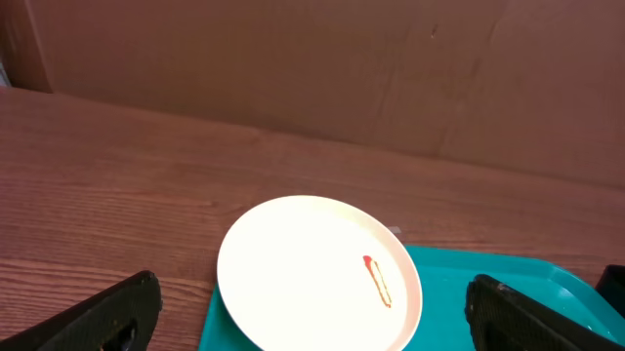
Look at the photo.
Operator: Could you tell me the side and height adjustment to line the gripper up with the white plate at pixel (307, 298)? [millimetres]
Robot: 6 mm left, then 149 mm down
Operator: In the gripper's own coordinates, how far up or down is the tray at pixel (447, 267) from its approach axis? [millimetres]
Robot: 181 mm down
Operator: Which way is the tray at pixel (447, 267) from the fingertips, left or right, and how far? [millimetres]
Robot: 153 mm right
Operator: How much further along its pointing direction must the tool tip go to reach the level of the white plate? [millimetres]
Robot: Around 134 mm
